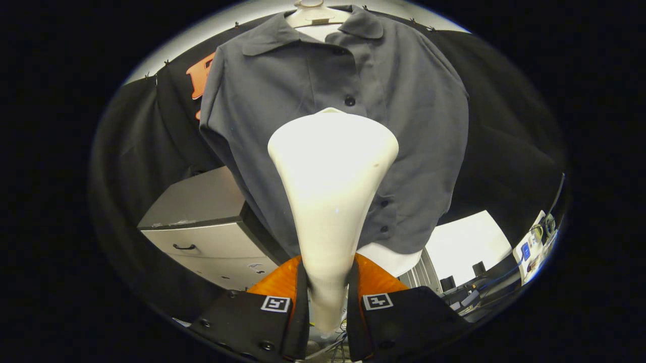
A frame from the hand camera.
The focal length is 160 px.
Is pixel (444, 254) farther from the camera than the grey cabinet at (202, 222), or is it the other way around?
Pixel (444, 254) lies farther out.
distance the grey cabinet at (202, 222) and pixel (213, 225)
No need to be exact.
Estimated: 0.04 meters.
Say the depth of pixel (300, 262). No need to be exact.
It's 0.11 meters away.
0.04 meters — is pixel (391, 281) closer than that to the camera?
No
How much distance separates the camera from pixel (389, 287)? No need to be exact.
Approximately 0.07 meters.
